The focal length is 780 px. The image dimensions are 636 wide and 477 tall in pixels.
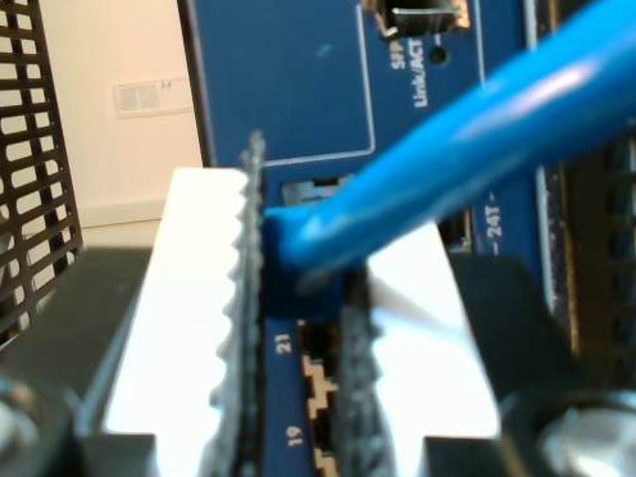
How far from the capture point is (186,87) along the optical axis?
2987mm

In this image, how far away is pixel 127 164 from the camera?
9.988ft

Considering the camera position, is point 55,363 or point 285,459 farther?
point 285,459

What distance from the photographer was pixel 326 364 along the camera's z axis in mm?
114

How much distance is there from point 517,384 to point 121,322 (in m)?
0.04

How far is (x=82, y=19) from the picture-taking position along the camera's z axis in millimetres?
3086

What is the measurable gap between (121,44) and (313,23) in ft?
10.23

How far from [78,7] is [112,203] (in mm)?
789

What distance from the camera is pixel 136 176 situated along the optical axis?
9.971 ft

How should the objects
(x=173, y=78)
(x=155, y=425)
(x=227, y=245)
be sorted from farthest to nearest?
1. (x=173, y=78)
2. (x=227, y=245)
3. (x=155, y=425)

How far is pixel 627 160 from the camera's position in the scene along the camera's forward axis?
99 millimetres

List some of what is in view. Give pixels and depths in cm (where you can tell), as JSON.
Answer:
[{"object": "blue network switch", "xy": [277, 31], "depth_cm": 10.6}, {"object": "cable", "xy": [519, 108]}]

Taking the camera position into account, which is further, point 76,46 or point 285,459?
point 76,46

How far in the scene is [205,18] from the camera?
105 millimetres

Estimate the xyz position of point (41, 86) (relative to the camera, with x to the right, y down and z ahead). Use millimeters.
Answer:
(-177, -97, 502)

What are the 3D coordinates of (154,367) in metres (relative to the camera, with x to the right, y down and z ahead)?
(-0.015, 0.012, 0.073)

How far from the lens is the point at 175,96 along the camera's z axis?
2994mm

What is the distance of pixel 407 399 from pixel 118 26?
126.20 inches
